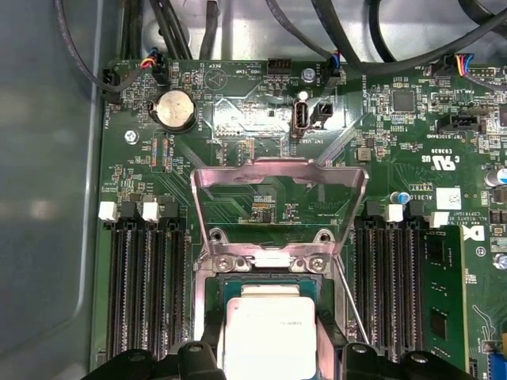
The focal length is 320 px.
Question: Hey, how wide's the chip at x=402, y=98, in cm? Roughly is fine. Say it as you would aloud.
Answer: one centimetre

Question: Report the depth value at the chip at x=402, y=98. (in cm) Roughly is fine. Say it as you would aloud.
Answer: seventeen centimetres

